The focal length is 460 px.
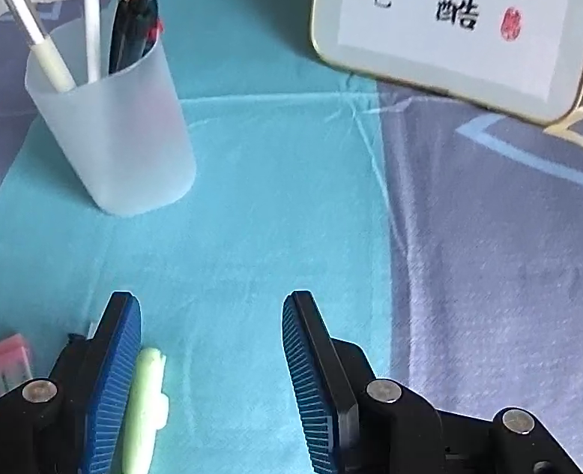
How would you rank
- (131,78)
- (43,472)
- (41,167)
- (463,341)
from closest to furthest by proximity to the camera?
(43,472) → (131,78) → (463,341) → (41,167)

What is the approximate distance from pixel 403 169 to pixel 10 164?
0.866 ft

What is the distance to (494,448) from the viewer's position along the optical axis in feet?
0.24

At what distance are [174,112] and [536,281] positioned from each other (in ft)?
0.67

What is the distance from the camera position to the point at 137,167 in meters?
0.23

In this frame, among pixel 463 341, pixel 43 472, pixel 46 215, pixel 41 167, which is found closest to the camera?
pixel 43 472

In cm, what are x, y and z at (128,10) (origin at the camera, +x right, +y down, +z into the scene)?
(-6.4, -9.1, 16.1)

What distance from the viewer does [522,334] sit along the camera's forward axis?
0.20m

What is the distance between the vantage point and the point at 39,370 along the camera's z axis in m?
0.20

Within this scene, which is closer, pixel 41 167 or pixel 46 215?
pixel 46 215

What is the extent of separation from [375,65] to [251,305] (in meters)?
0.18

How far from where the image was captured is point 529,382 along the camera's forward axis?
18.9 centimetres

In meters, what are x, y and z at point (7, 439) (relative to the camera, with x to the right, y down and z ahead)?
(-0.045, 0.035, 0.060)

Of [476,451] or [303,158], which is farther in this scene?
[303,158]

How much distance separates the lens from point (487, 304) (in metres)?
0.21

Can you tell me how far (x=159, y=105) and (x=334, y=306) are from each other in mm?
126

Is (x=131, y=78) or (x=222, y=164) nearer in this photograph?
(x=131, y=78)

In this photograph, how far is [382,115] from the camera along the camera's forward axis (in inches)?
11.07

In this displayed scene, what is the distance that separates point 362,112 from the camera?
28.3 centimetres

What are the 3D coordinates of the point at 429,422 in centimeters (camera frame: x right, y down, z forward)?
(2.6, 3.4, 7.7)

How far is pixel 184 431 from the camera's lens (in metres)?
0.19

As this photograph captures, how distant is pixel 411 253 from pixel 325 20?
17.1 cm

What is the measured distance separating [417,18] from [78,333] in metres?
0.28
